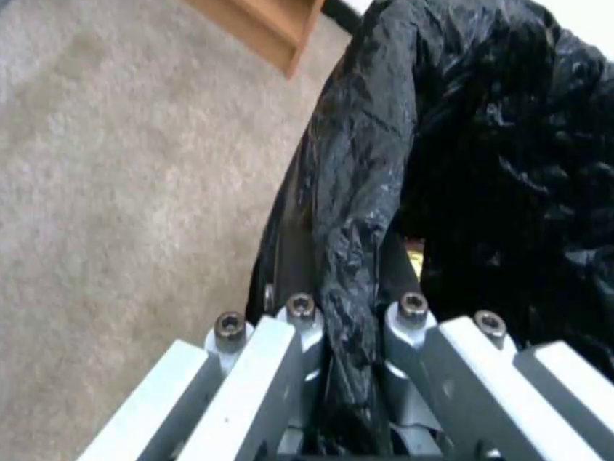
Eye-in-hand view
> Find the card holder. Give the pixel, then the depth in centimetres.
This photo doesn't show any card holder.
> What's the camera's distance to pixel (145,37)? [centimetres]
58 cm
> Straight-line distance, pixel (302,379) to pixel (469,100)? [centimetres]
14 cm
